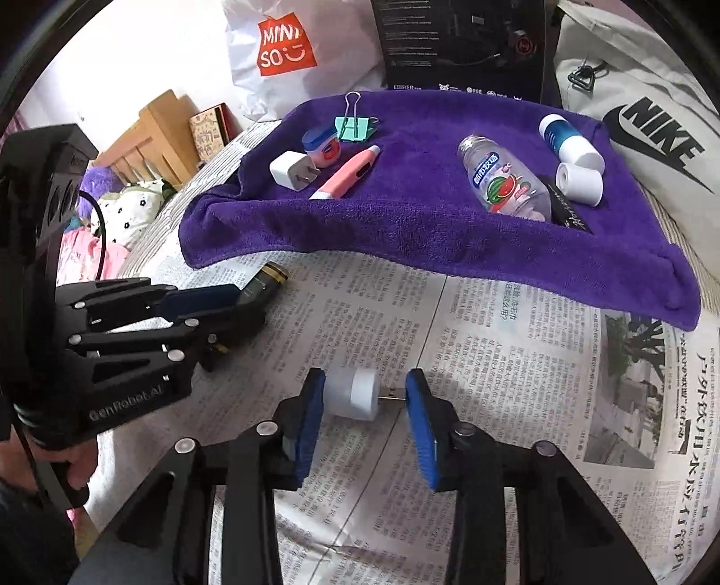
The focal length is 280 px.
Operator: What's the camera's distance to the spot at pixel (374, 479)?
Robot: around 0.105 metres
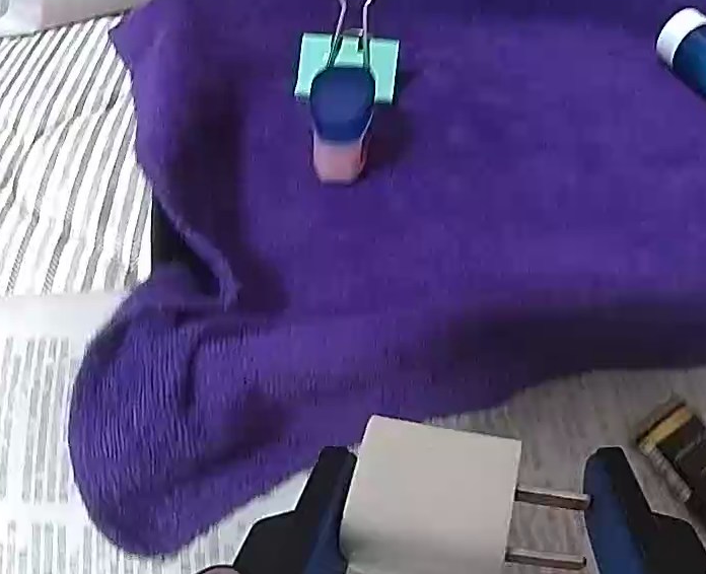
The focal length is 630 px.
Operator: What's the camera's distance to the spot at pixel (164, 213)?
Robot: around 0.174 metres
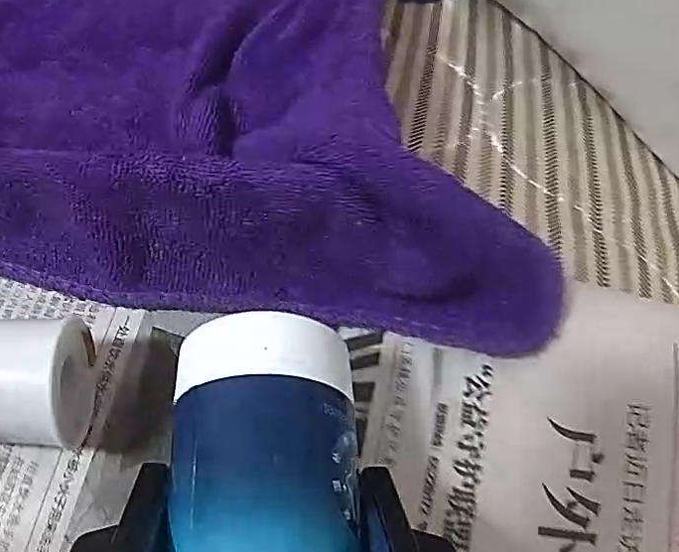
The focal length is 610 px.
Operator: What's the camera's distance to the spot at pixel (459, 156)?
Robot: around 0.196 metres
